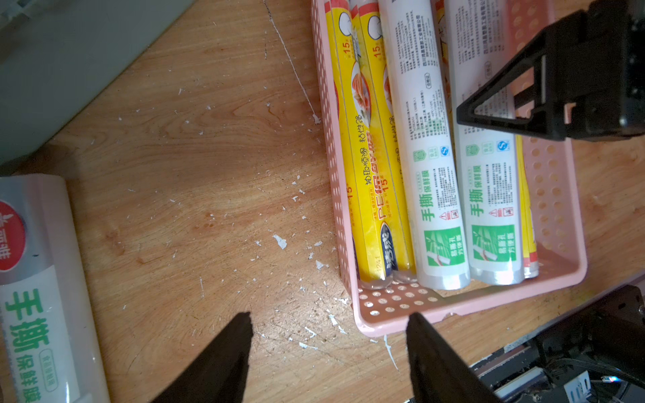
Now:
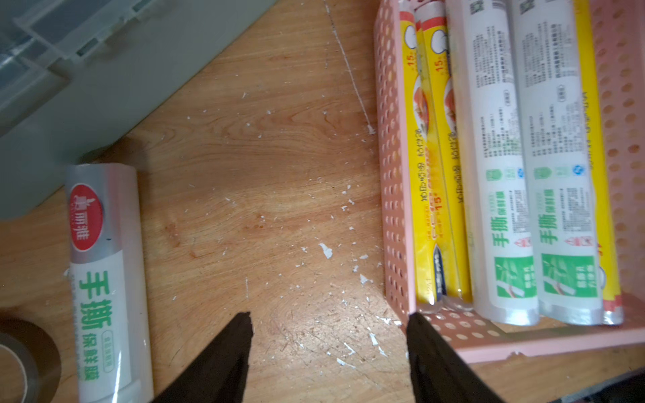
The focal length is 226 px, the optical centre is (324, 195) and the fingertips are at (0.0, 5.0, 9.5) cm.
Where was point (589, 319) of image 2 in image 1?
[509, 279]
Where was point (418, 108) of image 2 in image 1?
[357, 95]
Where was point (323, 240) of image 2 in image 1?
[276, 232]
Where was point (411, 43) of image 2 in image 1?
[346, 30]
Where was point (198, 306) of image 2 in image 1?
[152, 312]
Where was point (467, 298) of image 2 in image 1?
[413, 271]
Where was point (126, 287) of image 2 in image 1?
[63, 303]
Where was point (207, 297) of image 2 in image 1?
[160, 302]
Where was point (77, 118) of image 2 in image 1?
out of view
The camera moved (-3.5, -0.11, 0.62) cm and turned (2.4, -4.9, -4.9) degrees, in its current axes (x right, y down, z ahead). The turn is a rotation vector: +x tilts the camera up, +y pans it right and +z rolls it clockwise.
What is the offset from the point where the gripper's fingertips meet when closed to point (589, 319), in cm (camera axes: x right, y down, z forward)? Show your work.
In image 1: (509, 279)
Lens distortion: small
Corrected for the turn = (509, 279) rotated by (-2.4, 4.9, 4.9) degrees = (539, 315)
Parallax in x = 539 - 589 = -50 px
Pixels from centre = 539 - 324 = 215 px
Depth = (focal length * move right - pixels from centre * move ahead) / parallax = (226 * (-3.5) - 215 * 0.62) / (-50) = (-791 - 133.3) / (-50) = -924.3 / (-50) = 18.5 cm
Right of the camera ~ 21.8 cm
Down from the camera ~ 9.6 cm
From the fingertips = (right, down, depth) - fingertips = (21.8, 9.6, 18.5) - (0.0, 5.0, 9.5) = (21.8, 4.6, 9.0) cm
If I closed now, would that point be between the fingertips? no
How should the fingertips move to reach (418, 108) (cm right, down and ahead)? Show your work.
In image 1: (357, 95)
Lens distortion: small
Corrected for the turn = (357, 95) rotated by (-2.4, 4.9, 4.9) degrees = (384, 108)
Parallax in x = 384 - 418 = -34 px
Pixels from centre = 384 - 324 = 60 px
Depth = (focal length * move right - pixels from centre * move ahead) / parallax = (226 * (-3.5) - 60 * 0.62) / (-34) = (-791 - 37.2) / (-34) = -828.2 / (-34) = 24.4 cm
Right of the camera ~ 10.1 cm
Down from the camera ~ -8.8 cm
From the fingertips = (right, down, depth) - fingertips = (10.1, -8.8, 24.4) - (0.0, 5.0, 9.5) = (10.1, -13.8, 14.9) cm
If I closed now, would that point be between the fingertips? no
